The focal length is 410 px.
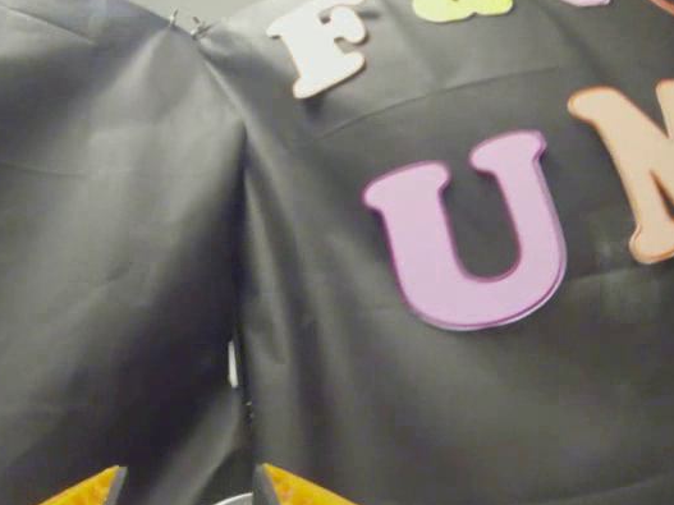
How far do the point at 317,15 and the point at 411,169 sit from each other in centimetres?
74.7

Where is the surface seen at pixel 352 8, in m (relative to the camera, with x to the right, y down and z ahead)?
(0.123, -0.840, 1.046)

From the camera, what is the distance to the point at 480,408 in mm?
591

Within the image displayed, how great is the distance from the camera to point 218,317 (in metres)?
0.621

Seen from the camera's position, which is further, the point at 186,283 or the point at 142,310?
the point at 186,283

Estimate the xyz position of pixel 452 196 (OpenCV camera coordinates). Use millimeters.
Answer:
(219, -118, 738)

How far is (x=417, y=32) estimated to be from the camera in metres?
0.908

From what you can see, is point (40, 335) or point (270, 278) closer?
point (40, 335)

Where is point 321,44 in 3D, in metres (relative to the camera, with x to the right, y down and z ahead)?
(0.008, -0.676, 1.039)

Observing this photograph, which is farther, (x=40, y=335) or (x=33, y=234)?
(x=33, y=234)

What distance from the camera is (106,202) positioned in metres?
0.540

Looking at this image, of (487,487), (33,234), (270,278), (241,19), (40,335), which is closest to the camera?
(40,335)

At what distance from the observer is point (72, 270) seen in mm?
433

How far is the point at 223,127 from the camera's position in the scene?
912 mm

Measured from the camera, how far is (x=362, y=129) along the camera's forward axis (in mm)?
872

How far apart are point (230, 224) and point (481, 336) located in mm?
497

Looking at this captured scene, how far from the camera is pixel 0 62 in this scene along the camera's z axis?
476 mm

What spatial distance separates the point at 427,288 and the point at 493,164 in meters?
0.291

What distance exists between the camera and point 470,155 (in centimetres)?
74.6

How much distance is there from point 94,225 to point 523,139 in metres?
0.761

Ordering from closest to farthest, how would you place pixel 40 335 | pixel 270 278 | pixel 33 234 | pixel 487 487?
pixel 40 335 < pixel 33 234 < pixel 487 487 < pixel 270 278

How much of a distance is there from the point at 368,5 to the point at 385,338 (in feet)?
3.442

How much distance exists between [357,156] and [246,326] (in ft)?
1.506
